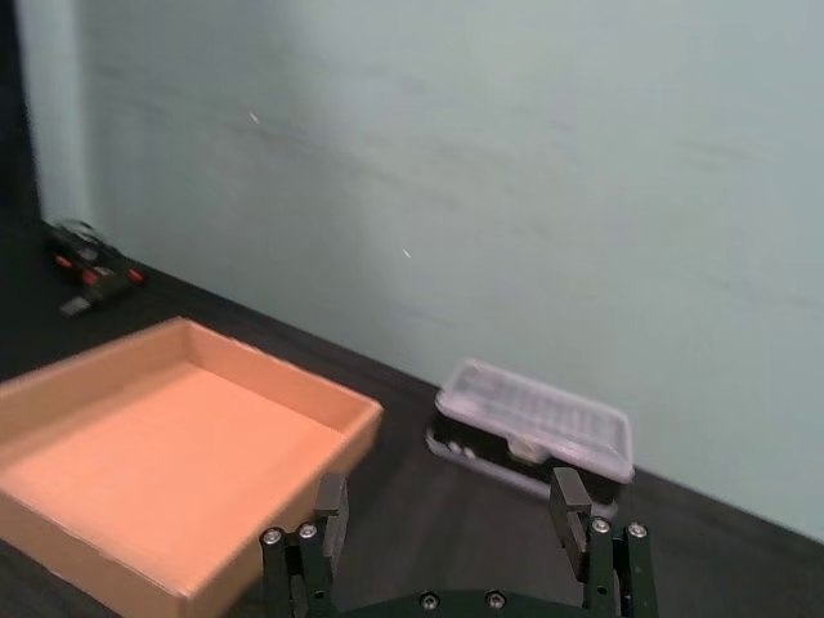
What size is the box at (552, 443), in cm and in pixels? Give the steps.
Real size ≈ 15.5 cm
Edge pixels: (436, 401), (632, 472)
Size in pixels = sqrt((632 - 436)^2 + (472 - 401)^2) = 208 px
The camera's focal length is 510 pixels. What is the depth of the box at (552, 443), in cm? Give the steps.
Depth = focal length * real size / size in pixels = 510 * 15.5 / 208 = 38.0 cm
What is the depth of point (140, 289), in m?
0.569
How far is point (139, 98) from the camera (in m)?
0.920
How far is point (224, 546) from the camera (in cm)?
29.4
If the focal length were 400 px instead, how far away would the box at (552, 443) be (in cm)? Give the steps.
Depth = focal length * real size / size in pixels = 400 * 15.5 / 208 = 29.8 cm
